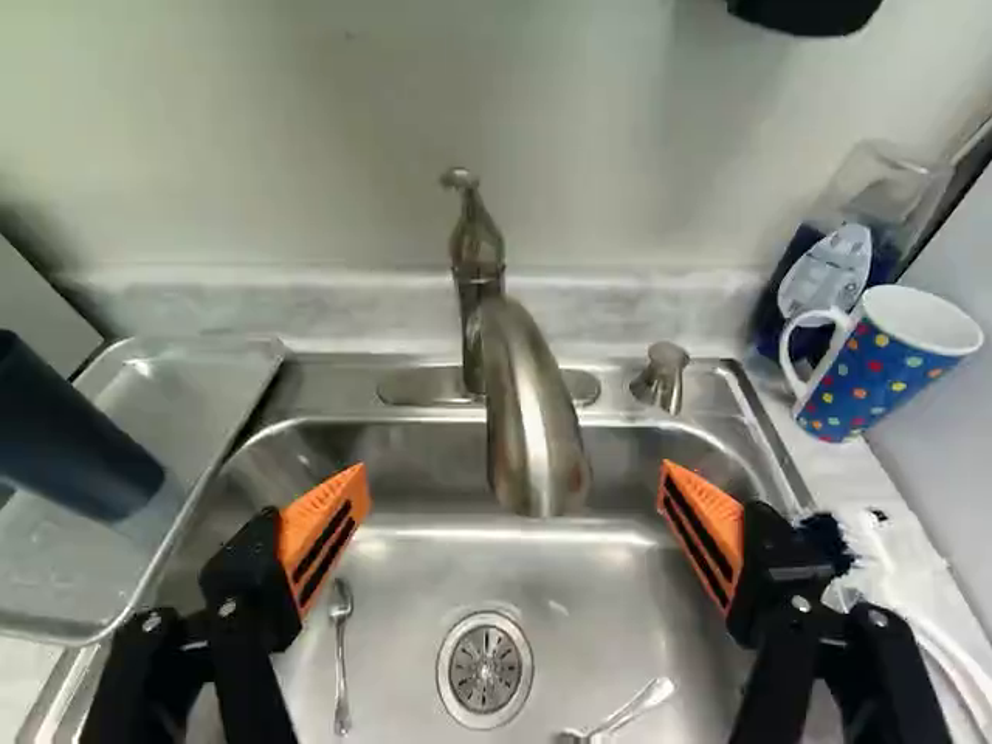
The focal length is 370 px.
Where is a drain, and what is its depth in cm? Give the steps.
Position in the image: (484, 668)
Endpoints: (437, 671), (532, 671)
Size in pixels = 532 − 437 = 95 px
Actual size ≈ 11.3 cm
Depth = focal length × actual size ÷ size in pixels = 370 × 11.3 ÷ 95 = 44.0 cm
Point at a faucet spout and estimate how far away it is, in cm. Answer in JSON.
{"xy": [530, 420], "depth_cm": 17.0}
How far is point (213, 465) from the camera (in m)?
0.353
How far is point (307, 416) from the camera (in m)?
0.417
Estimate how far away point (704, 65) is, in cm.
29.5
